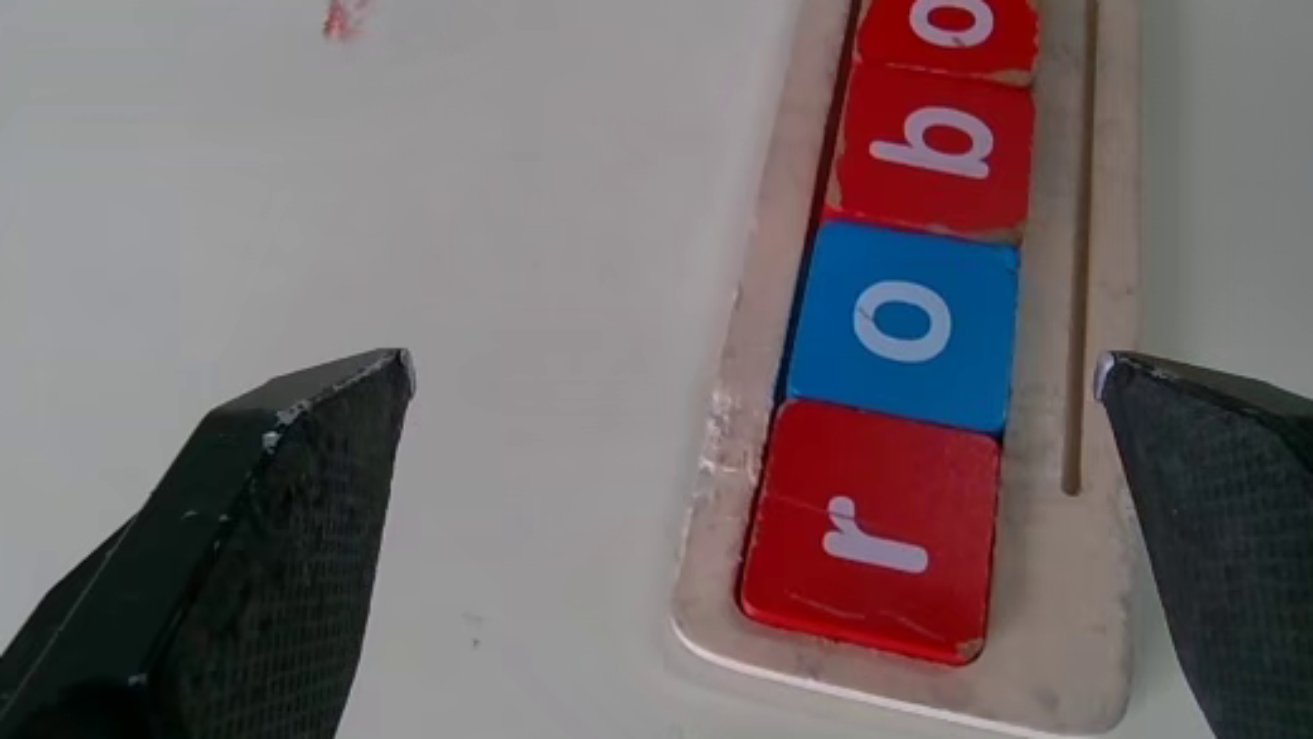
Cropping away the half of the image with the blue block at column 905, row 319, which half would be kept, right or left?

left

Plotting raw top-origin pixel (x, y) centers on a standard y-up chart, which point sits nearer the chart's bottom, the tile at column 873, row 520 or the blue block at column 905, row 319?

the blue block

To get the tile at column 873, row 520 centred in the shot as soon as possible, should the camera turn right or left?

right

